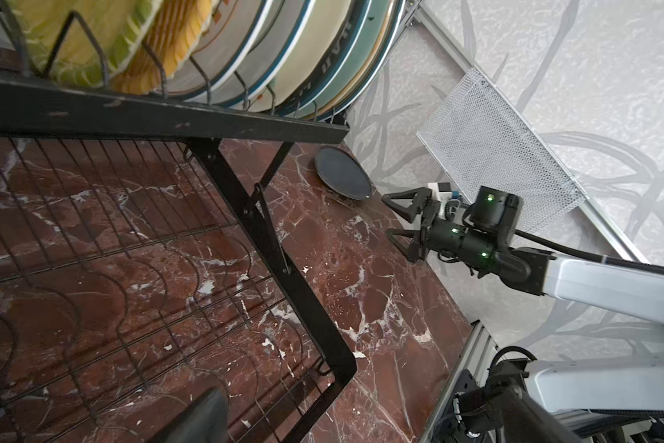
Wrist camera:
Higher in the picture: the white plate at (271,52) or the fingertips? the white plate at (271,52)
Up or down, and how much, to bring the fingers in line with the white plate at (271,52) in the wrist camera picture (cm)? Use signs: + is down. -10.9
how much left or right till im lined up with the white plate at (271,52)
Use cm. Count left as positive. 5.3
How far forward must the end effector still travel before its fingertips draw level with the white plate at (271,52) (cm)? 12.5
